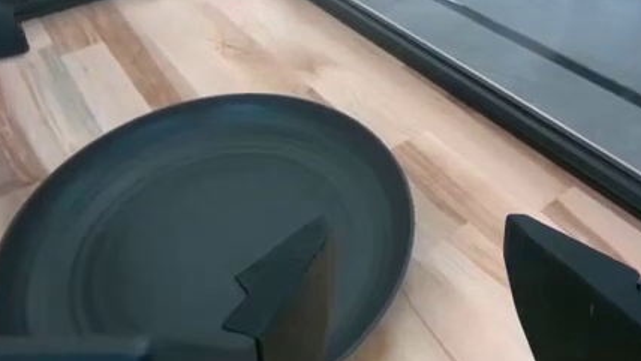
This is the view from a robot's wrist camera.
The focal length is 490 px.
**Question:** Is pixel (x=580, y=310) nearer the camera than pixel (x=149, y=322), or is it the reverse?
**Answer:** Pixel (x=580, y=310).

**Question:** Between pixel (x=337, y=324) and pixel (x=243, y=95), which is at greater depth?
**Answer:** Pixel (x=243, y=95).

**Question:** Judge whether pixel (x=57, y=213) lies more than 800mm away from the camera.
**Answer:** No.

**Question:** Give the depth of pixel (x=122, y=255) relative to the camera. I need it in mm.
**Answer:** 331mm.

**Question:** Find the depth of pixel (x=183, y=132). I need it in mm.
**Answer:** 394mm.

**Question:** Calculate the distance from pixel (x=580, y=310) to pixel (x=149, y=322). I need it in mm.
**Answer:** 272mm.

